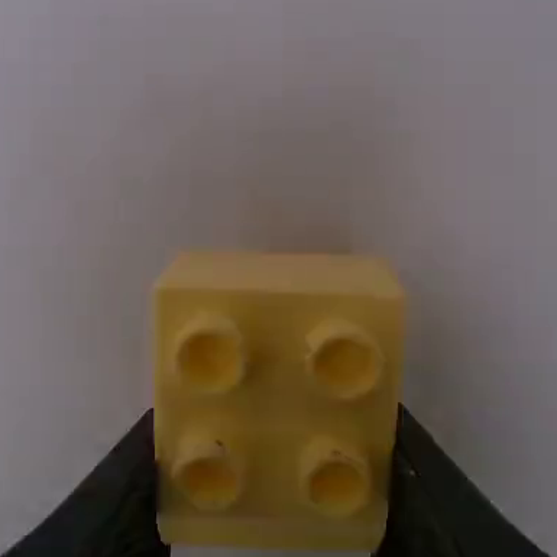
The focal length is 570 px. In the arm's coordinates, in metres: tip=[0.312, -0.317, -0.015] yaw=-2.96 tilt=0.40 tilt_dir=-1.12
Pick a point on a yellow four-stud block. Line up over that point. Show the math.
Yellow four-stud block: at (277, 413)
Going straight down, the gripper lands at: (274, 433)
Error right in the image ≈ 0.002 m
Error up in the image ≈ 0.013 m
Image right, in the arm's axes = (cos(yaw), sin(yaw)) = (cos(-2.96), sin(-2.96)) = (-0.984, -0.181)
Image up, in the arm's axes = (-sin(yaw), cos(yaw)) = (0.181, -0.984)
Move = error right * image right + error up * image up = 0.002 * (-0.984, -0.181) + 0.013 * (0.181, -0.984) = (0.000, -0.013) m
New position = tip + move = (0.312, -0.317) + (0.000, -0.013) = (0.312, -0.330) m
Distance to move = sqrt(0.000^2 + (-0.013)^2) = 0.013 m
Lined up to begin with (within 0.02 m)? 0.013 < 0.02, so yes
